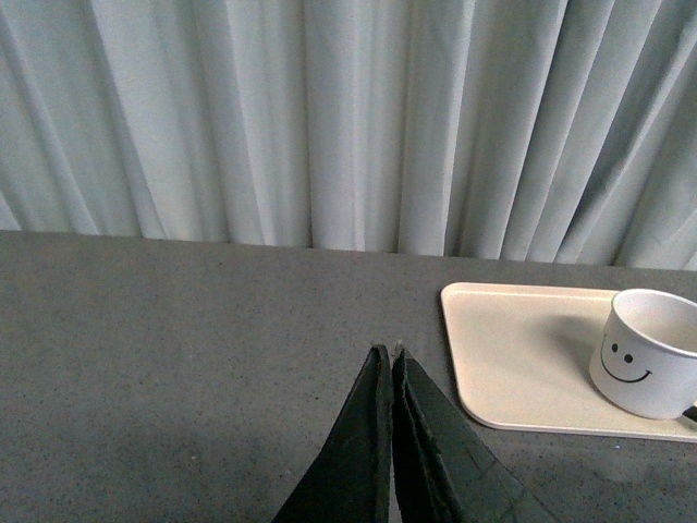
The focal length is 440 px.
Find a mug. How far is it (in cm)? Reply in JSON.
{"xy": [643, 369], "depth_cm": 35.6}
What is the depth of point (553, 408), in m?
0.395
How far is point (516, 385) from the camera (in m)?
0.422
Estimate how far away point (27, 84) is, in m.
0.549
